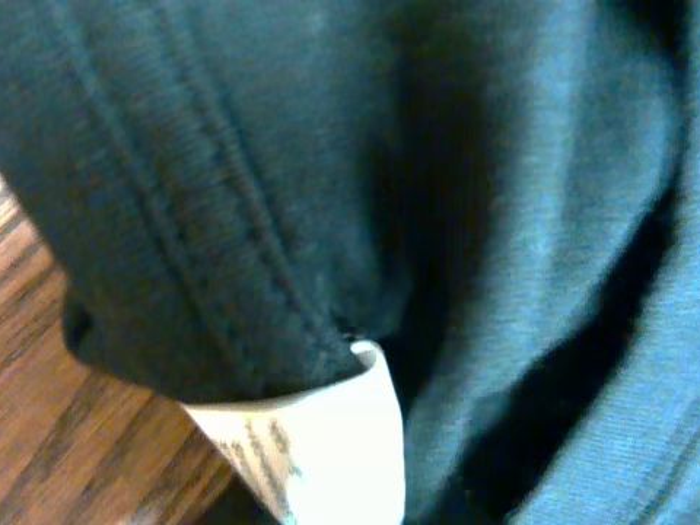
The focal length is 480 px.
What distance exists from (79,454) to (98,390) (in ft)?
0.04

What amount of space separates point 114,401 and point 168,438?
12mm

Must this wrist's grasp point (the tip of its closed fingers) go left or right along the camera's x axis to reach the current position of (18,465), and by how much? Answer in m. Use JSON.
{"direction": "left", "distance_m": 0.056}

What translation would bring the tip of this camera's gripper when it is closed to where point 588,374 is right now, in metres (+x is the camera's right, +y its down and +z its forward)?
(0.058, -0.007, 0.017)

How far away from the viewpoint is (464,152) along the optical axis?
0.296 feet

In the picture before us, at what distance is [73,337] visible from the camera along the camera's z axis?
0.269ft

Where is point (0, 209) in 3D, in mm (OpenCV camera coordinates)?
(-57, -9, 76)

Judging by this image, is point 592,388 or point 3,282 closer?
point 3,282

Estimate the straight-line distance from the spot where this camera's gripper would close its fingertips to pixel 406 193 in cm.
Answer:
4.9

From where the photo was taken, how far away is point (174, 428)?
0.09 meters

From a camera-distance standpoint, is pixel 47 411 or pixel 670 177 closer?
pixel 47 411

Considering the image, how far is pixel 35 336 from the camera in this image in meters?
0.08

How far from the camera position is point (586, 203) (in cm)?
9.9

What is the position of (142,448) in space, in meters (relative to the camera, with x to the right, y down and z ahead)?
(-0.039, 0.035, 0.088)

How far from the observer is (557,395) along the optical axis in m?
0.11

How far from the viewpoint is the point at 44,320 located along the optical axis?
80mm

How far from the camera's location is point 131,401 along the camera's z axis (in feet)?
0.28

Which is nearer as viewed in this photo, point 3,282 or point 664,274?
point 3,282

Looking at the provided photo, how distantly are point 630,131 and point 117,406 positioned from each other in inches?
4.66

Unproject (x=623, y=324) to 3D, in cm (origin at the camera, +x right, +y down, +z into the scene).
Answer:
(6.5, 1.5, 11.1)

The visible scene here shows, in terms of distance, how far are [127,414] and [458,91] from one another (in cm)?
8.7

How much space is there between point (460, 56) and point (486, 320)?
0.05 meters

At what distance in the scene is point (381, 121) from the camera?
0.09 metres
